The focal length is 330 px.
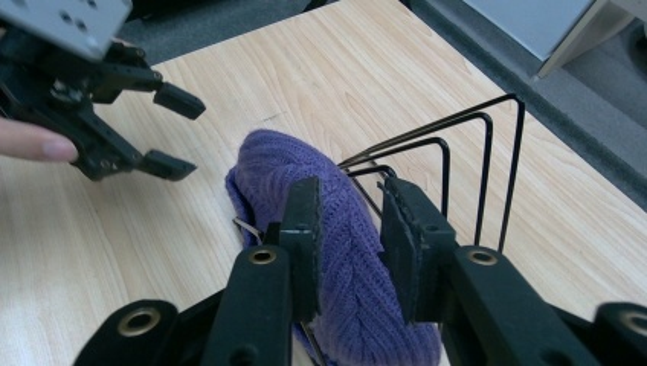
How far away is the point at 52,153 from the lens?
207mm

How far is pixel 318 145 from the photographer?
36.8cm

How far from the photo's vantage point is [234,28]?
139.7 cm

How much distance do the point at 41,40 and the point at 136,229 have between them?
17.6cm

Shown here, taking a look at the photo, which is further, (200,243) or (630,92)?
(630,92)

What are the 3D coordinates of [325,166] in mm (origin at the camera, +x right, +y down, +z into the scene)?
(1, -7, 142)

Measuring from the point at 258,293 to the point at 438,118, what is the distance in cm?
38.0

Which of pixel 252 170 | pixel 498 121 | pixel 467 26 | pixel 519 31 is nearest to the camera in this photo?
pixel 252 170

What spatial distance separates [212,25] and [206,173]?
4.226 ft

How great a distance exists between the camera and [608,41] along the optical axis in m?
1.418

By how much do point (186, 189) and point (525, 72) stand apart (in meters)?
1.410

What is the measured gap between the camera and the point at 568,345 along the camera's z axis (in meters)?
0.049

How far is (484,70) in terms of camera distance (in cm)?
132.3

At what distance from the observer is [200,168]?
13.80 inches

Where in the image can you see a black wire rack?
[444, 166]

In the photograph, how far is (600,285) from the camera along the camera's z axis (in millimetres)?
310

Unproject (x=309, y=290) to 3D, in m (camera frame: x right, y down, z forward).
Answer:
(-0.003, 0.027, 0.082)

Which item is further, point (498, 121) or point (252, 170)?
point (498, 121)
